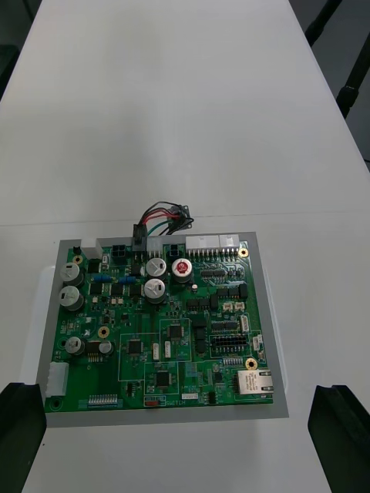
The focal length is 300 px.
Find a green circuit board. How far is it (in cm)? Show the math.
Pixel: (211, 336)
Endpoints: (56, 330), (259, 321)
Span in the image = sqrt((259 - 56)^2 + (330 - 321)^2) = 203 px
True span: about 17.1 cm
Distance = focal length * true span / span in the image = 300 * 17.1 / 203 = 25.3 cm
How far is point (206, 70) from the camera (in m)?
0.696
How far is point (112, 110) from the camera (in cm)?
62.9
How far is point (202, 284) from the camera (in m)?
0.271
